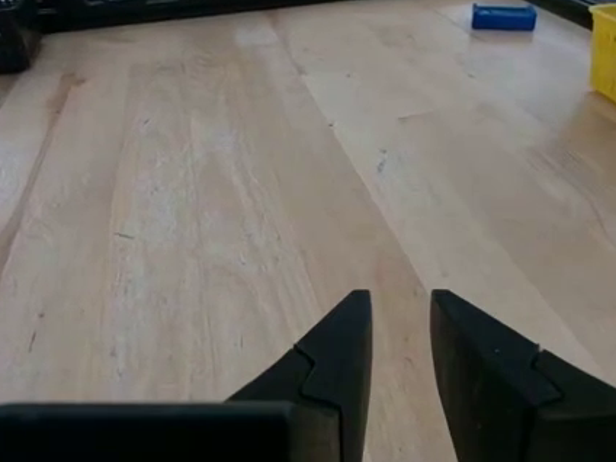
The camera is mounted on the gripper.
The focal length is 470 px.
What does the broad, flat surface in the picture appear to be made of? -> The surface appears to be made of wood.
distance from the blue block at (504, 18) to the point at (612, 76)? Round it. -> 0.17 metres.
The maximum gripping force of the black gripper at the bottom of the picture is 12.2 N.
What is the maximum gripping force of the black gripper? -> The maximum gripping force of the black gripper is 12.2 N.
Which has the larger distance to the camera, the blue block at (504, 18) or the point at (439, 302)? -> The blue block at (504, 18).
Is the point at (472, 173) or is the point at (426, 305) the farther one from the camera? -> The point at (472, 173).
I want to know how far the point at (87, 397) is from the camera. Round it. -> 0.18 metres.
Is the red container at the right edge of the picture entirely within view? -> No; the container is yellow, and only partly visible.
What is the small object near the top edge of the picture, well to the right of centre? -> A small blue block-like object.
